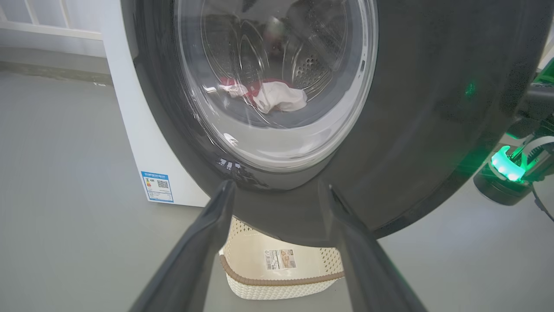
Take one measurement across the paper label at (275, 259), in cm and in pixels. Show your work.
Real span ~ 8.0 cm
Edges: (265, 260), (294, 258)
Apparent span = sqrt((294 - 265)**2 + (260 - 258)**2) = 29 px
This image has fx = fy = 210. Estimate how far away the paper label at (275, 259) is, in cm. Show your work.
Distance = focal length * real span / apparent span = 210 * 8.0 / 29 = 57.9 cm
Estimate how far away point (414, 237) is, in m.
0.715
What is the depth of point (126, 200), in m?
0.630
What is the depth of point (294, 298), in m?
0.511
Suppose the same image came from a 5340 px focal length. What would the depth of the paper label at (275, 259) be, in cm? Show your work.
Distance = focal length * real span / apparent span = 5340 * 8.0 / 29 = 1473.1 cm
